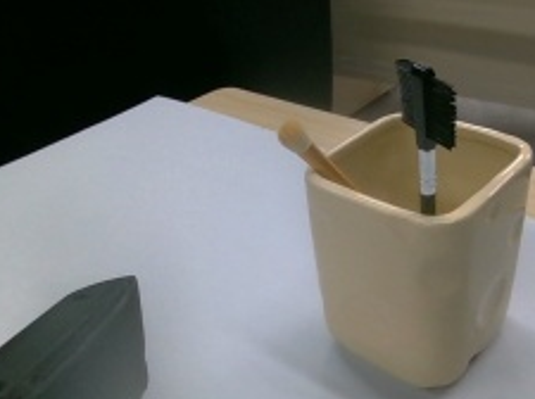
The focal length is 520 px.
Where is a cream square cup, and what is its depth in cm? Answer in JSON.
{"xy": [417, 264], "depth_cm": 20.6}
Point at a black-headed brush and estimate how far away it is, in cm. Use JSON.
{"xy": [424, 110], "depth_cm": 16.2}
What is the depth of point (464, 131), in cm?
24.9
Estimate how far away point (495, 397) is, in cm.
25.8
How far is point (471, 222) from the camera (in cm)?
19.8
